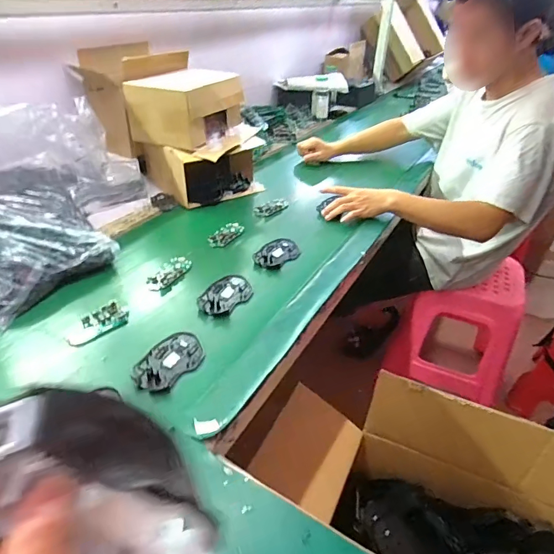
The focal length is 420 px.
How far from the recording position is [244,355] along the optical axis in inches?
23.91

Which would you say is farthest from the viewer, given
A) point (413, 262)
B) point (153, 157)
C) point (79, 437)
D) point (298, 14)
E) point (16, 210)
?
point (298, 14)

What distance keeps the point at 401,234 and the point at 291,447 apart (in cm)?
80.2

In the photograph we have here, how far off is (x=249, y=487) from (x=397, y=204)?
70.1 centimetres

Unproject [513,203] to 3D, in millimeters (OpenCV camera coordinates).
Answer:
(546, -169, 957)

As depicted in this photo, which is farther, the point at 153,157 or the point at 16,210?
the point at 153,157

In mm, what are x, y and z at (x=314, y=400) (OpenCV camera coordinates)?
(81, 262, 884)

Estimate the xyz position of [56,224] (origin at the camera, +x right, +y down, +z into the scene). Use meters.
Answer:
(-0.389, -0.092, 0.732)

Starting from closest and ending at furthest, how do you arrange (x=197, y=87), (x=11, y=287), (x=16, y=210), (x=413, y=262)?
(x=11, y=287), (x=16, y=210), (x=197, y=87), (x=413, y=262)

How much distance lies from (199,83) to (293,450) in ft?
2.62

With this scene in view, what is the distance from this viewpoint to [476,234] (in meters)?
0.97

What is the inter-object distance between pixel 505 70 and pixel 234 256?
0.78 meters

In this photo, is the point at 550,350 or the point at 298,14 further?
the point at 298,14

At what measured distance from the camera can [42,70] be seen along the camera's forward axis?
91.9 cm

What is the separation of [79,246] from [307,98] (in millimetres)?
1258

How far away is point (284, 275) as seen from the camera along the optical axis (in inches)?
31.52

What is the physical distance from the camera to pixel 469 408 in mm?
753

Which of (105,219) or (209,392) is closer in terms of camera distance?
(209,392)

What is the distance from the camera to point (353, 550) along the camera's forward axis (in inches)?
16.14

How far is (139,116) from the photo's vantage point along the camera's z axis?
37.35 inches

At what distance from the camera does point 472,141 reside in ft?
3.56

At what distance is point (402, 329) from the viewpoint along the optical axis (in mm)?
1468

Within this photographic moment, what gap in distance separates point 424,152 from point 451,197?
185mm
